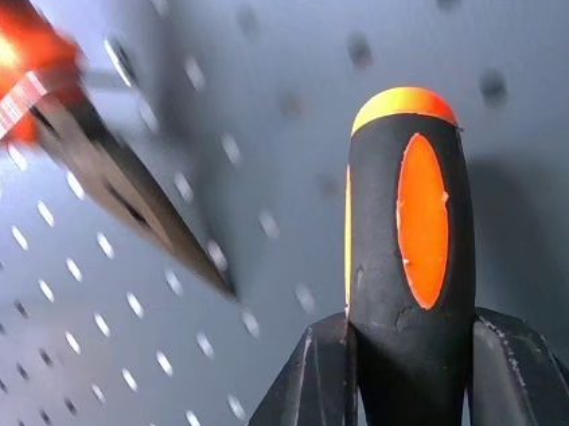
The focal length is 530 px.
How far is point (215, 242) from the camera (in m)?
0.18
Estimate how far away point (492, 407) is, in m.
0.08
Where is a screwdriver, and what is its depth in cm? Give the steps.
Location: (405, 293)
Edges: (350, 325), (472, 325)
Size in pixels = 472 − 350 = 122 px
True size ≈ 2.1 cm
Distance from the camera = focal length × true size ÷ size in pixels = 530 × 2.1 ÷ 122 = 9.1 cm
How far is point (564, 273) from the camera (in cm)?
13.2
